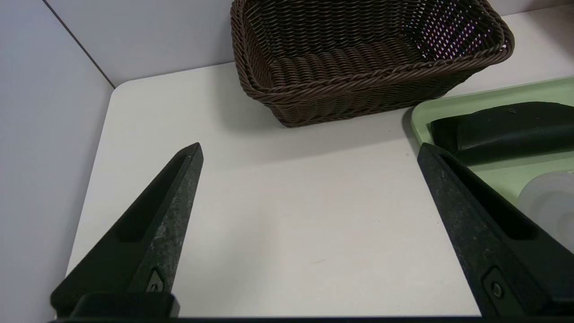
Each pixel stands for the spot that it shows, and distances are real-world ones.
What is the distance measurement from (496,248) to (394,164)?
0.286m

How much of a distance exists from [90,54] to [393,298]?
51.6 cm

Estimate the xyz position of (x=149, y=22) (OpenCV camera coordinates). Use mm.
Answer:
(-192, -195, 409)

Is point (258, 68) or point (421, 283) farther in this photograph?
point (258, 68)

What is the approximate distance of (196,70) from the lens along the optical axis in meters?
0.479

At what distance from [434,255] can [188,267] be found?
0.841ft

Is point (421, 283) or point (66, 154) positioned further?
point (66, 154)

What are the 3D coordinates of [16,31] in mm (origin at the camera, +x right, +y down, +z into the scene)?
(-296, -142, 318)

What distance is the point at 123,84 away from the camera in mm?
479

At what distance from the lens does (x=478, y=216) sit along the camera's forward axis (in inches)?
3.22

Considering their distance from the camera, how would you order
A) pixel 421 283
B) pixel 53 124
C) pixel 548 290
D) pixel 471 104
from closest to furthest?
pixel 548 290, pixel 421 283, pixel 53 124, pixel 471 104

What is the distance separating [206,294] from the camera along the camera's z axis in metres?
0.294

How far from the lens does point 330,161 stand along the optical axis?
0.360 m

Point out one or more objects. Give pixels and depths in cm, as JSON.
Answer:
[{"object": "black pouch", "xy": [506, 125], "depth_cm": 31.8}]

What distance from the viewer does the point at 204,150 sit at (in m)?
0.390

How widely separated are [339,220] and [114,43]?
408mm

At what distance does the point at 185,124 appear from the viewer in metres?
0.418

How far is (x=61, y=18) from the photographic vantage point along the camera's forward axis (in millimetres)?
384
